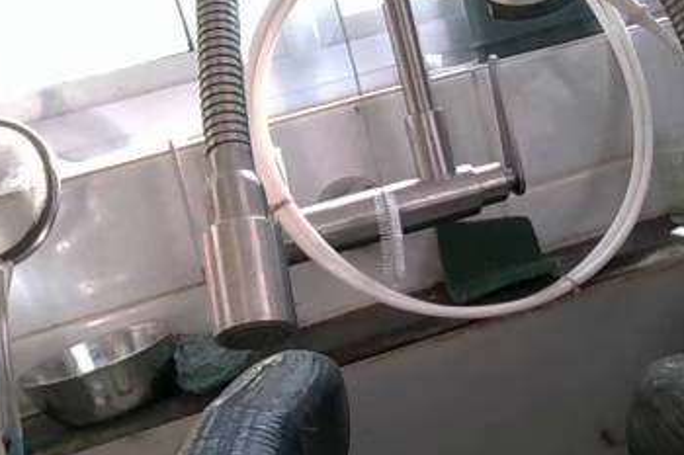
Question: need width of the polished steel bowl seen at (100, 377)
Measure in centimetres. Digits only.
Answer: 7.5

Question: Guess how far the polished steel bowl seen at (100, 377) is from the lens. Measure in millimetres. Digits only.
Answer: 414

